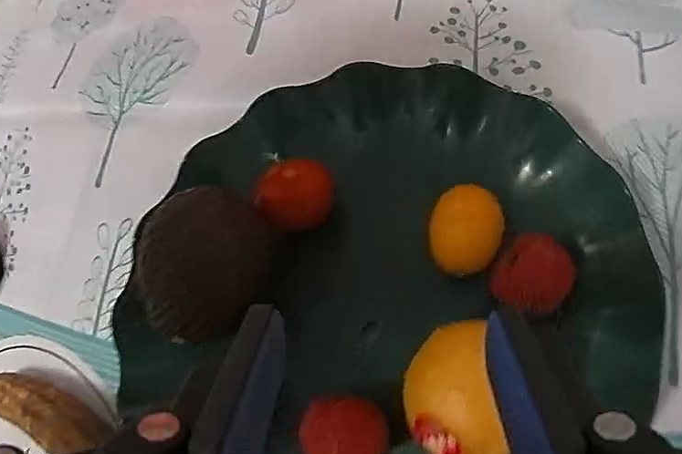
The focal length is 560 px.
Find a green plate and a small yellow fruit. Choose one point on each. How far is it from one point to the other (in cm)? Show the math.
Green plate: pixel (620, 204), depth ≈ 21.2 cm
Small yellow fruit: pixel (466, 227), depth ≈ 21.6 cm
Gap across the image ≈ 6.4 cm
Depth gap = 21.6 - 21.2 = 0.4 cm
Distance = sqrt(gap across the image^2 + depth gap^2) = sqrt(6.4^2 + 0.4^2) = 6.4 cm
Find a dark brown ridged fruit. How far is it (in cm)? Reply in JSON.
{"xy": [204, 263], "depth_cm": 21.1}
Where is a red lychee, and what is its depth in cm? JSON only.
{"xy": [343, 432], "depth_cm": 19.1}
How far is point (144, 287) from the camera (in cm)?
22.2
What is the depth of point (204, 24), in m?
0.348
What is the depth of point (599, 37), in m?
0.275
